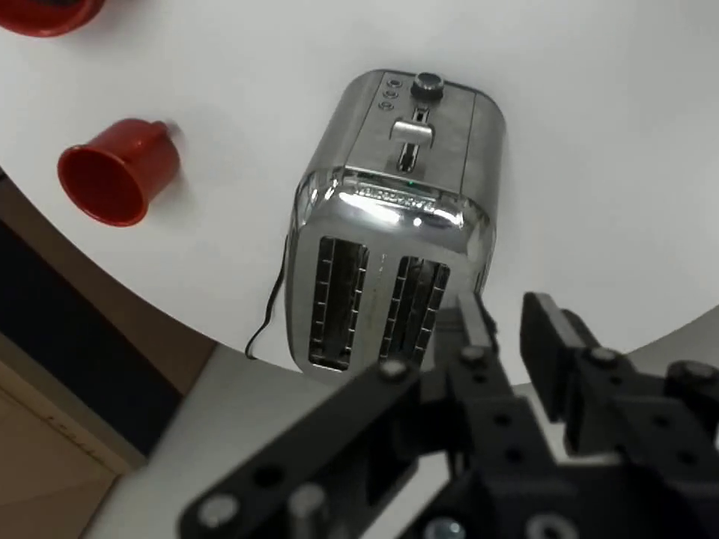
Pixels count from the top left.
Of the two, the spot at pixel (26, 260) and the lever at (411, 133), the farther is the spot at pixel (26, 260).
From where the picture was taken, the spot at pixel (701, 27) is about forty-one centimetres away.
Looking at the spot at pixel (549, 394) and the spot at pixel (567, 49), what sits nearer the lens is the spot at pixel (549, 394).
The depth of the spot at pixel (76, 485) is one hundred six centimetres.
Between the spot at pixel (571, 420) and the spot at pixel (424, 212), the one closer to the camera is the spot at pixel (571, 420).
